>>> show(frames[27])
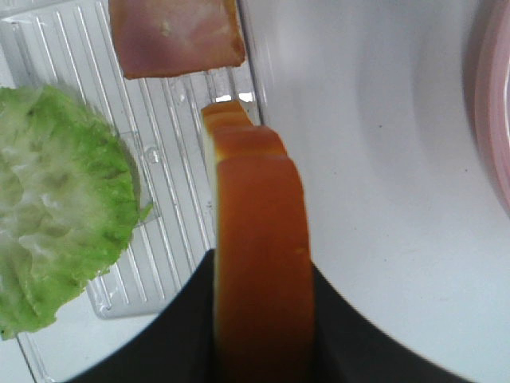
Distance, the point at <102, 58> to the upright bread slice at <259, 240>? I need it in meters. 0.159
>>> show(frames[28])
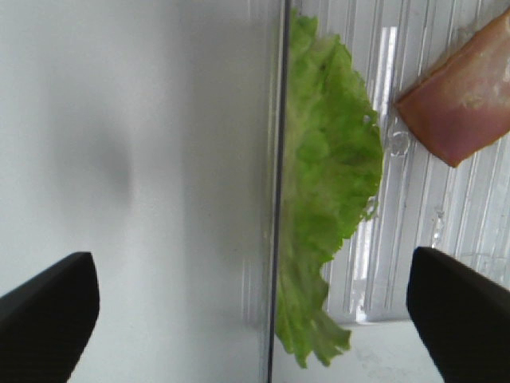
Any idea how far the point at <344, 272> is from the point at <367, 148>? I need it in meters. 0.063
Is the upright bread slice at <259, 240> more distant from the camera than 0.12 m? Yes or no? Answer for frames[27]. no
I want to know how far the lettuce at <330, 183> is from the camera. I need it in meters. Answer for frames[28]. 0.168
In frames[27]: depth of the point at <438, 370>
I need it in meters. 0.061
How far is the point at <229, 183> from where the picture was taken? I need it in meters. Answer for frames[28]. 0.169
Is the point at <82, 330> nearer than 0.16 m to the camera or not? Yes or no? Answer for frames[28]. yes
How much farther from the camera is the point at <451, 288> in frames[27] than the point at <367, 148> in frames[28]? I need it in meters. 0.045
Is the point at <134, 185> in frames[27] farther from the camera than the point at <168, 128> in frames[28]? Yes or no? yes
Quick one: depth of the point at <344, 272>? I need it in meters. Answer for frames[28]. 0.189
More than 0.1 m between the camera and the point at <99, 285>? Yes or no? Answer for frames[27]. yes
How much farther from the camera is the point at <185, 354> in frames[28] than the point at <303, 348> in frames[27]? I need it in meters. 0.117
